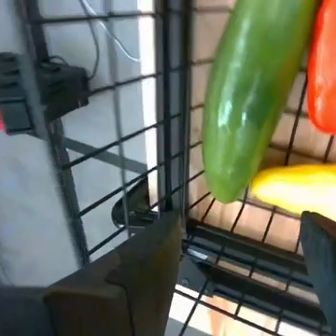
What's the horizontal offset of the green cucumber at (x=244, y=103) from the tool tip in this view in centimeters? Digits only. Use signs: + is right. +0.7
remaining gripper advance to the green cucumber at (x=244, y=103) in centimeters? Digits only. 7.9
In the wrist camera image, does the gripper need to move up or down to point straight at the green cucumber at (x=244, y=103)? up
